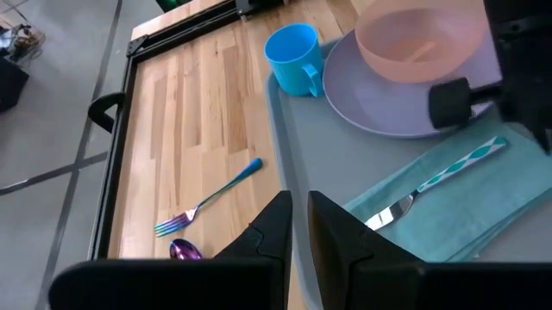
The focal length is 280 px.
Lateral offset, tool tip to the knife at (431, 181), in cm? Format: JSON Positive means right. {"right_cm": 18.2}
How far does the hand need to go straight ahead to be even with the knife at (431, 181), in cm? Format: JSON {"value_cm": 22.1}
